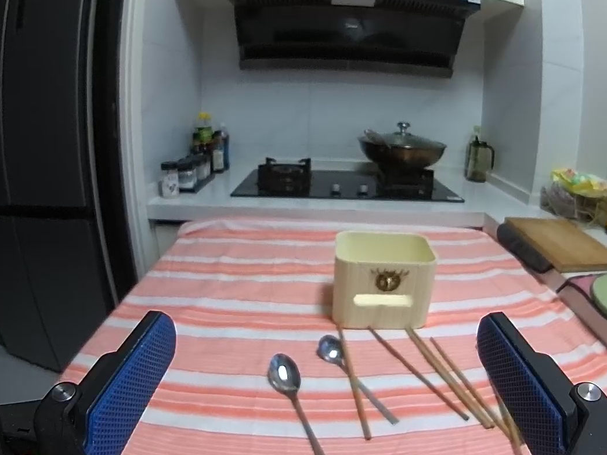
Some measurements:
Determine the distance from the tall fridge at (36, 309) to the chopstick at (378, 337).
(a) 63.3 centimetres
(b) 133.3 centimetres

b

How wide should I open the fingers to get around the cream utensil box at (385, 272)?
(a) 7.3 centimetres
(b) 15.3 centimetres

b

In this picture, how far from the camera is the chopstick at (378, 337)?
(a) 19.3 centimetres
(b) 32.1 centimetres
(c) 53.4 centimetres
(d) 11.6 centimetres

c

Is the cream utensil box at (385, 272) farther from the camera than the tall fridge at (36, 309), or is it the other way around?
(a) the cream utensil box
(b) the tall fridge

b

